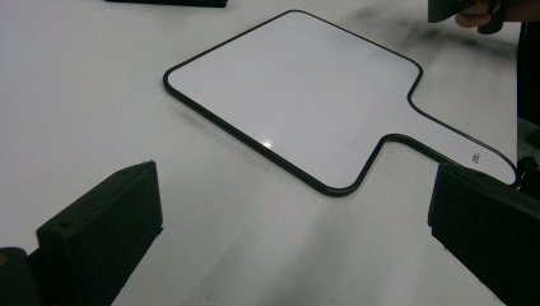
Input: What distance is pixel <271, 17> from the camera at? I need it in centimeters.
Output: Approximately 30.9 cm
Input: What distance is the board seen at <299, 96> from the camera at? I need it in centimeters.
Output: Approximately 21.7 cm
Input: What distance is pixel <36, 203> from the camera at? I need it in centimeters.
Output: Approximately 13.6 cm
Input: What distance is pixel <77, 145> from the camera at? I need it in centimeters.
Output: Approximately 16.1 cm
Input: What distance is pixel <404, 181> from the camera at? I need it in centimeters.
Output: Approximately 18.2 cm
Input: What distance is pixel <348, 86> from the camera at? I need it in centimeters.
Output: Approximately 23.6 cm
